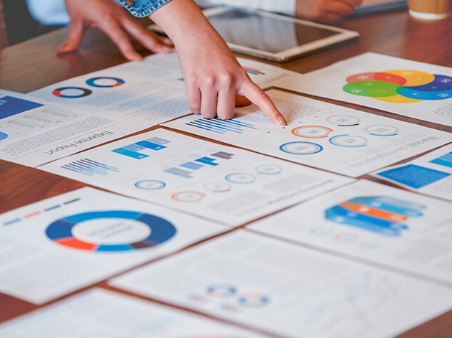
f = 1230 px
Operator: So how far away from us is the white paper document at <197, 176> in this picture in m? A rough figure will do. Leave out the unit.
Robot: 1.4
